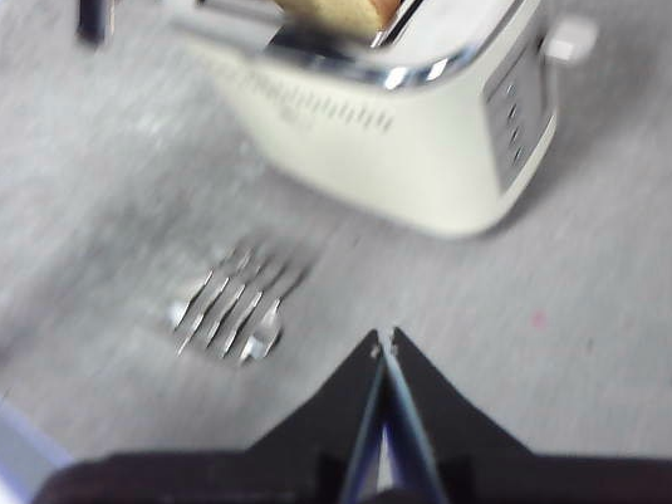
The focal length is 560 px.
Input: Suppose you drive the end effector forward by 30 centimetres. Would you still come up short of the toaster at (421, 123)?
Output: no
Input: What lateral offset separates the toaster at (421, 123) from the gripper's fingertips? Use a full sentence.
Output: The arm's lateral step to align the jaws with the toaster at (421, 123) is 1.9 centimetres right.
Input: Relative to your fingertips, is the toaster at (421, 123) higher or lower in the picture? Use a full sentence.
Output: In the picture, the toaster at (421, 123) appears higher than the fingertips.
